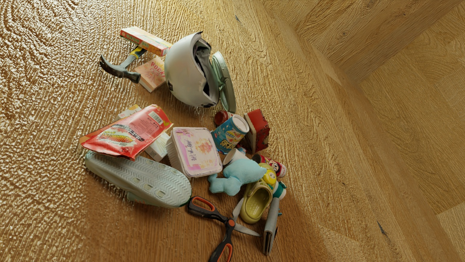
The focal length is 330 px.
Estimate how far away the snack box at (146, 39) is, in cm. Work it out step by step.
Edge pixels: (121, 29), (167, 51)
Physical size ≈ 16.6 cm
Size in pixels = sqrt((167 - 121)^2 + (51 - 29)^2) = 51 px
Depth = focal length * physical size / size in pixels = 330 * 16.6 / 51 = 107.4 cm
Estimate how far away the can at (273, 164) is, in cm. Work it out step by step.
Edge pixels: (254, 154), (284, 175)
Physical size ≈ 12.9 cm
Size in pixels = sqrt((284 - 254)^2 + (175 - 154)^2) = 37 px
Depth = focal length * physical size / size in pixels = 330 * 12.9 / 37 = 115.1 cm
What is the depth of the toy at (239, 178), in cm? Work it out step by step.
Edge pixels: (210, 192), (257, 163)
Physical size ≈ 15.7 cm
Size in pixels = sqrt((257 - 210)^2 + (192 - 163)^2) = 55 px
Depth = focal length * physical size / size in pixels = 330 * 15.7 / 55 = 94.2 cm
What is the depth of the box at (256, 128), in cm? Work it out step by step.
Edge pixels: (251, 111), (263, 149)
Physical size ≈ 13.7 cm
Size in pixels = sqrt((263 - 251)^2 + (149 - 111)^2) = 40 px
Depth = focal length * physical size / size in pixels = 330 * 13.7 / 40 = 113.0 cm
